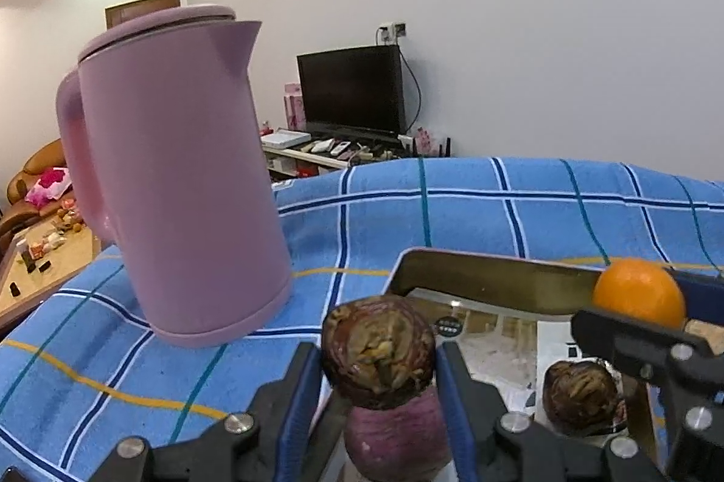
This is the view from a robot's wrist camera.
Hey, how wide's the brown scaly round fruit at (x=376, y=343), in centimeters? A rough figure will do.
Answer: 4cm
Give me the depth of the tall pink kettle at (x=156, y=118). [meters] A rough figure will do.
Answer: 0.18m
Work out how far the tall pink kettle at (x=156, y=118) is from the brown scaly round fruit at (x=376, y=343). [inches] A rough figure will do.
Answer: 7in
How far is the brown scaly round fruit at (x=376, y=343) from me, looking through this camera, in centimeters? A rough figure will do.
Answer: 11cm
